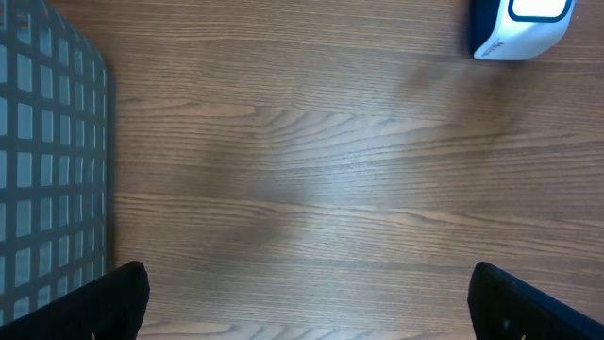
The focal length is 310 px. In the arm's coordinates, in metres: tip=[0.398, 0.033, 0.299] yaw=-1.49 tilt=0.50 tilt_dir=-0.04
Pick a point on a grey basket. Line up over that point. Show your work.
Grey basket: pixel (55, 79)
Spot straight below the gripper: (287, 205)
Error right in the image ~ -0.204 m
Error up in the image ~ 0.116 m
Image right, in the arm's axes = (cos(yaw), sin(yaw)) = (cos(-1.49), sin(-1.49)) = (0.081, -0.997)
Image up, in the arm's axes = (-sin(yaw), cos(yaw)) = (0.997, 0.081)
Move = error right * image right + error up * image up = -0.204 * (0.081, -0.997) + 0.116 * (0.997, 0.081) = (0.099, 0.213) m
New position = tip + move = (0.398, 0.033) + (0.099, 0.213) = (0.497, 0.246) m
Length of the move = sqrt(0.099**2 + 0.213**2) = 0.235 m
Already lined up (within 0.02 m)? 0.235 >= 0.02, so no
